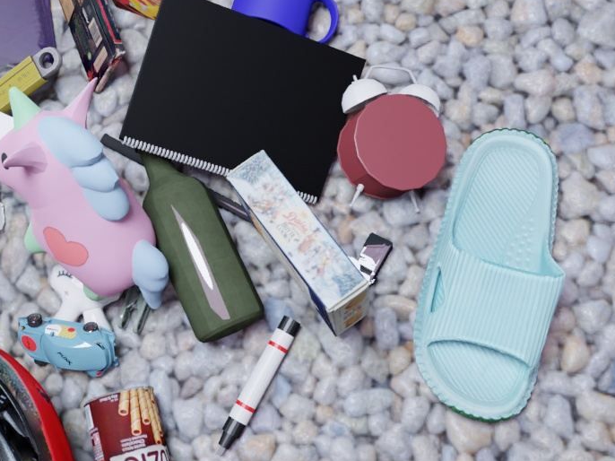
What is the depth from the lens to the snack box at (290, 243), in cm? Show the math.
Opposite edges: (243, 161), (361, 319)
Real size across the view: about 17.4 cm
Size in pixels = sqrt((361 - 243)^2 + (319 - 161)^2) = 197 px
Focal length: about 820 px
Depth = focal length * real size / size in pixels = 820 * 17.4 / 197 = 72.4 cm
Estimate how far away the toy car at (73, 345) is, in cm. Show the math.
Opposite edges: (18, 337), (116, 352)
Real size across the view: about 9.8 cm
Size in pixels = sqrt((116 - 18)^2 + (352 - 337)^2) = 99 px
Depth = focal length * real size / size in pixels = 820 * 9.8 / 99 = 81.2 cm
